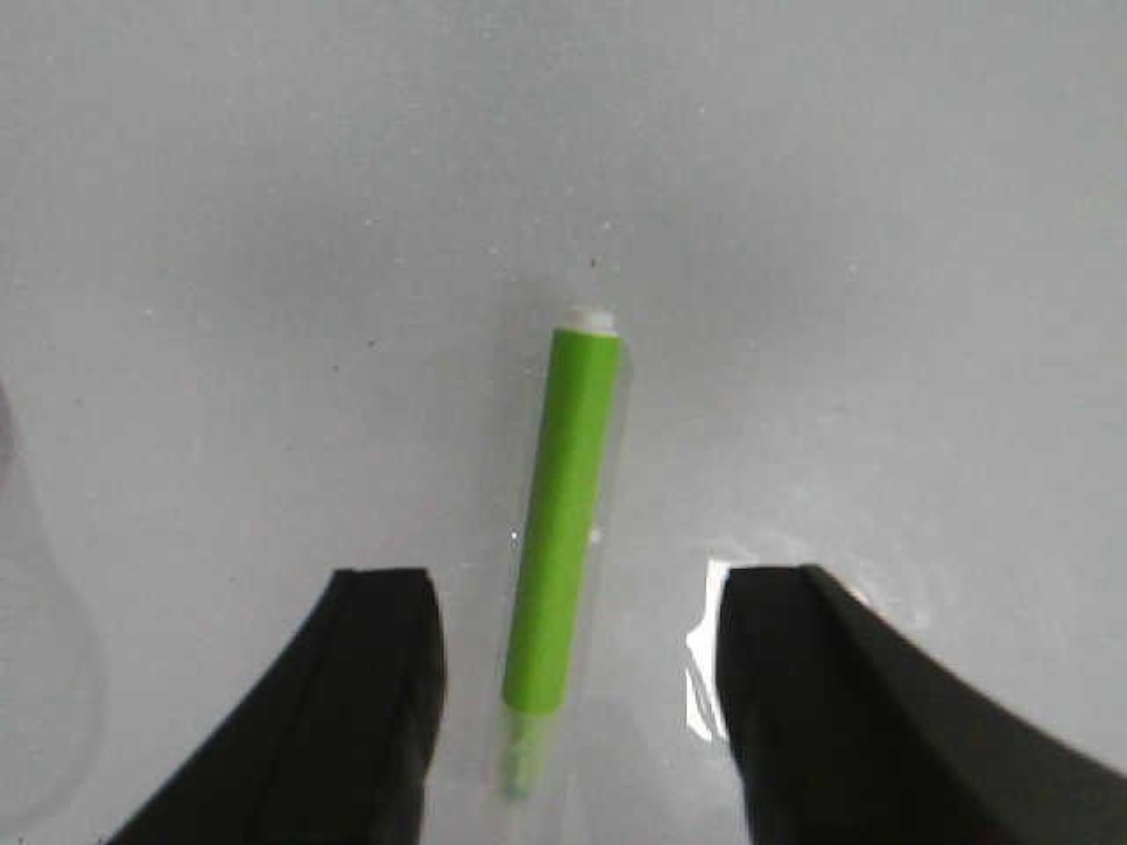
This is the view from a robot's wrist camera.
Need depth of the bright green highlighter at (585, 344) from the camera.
199 mm
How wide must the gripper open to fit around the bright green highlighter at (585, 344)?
15 mm
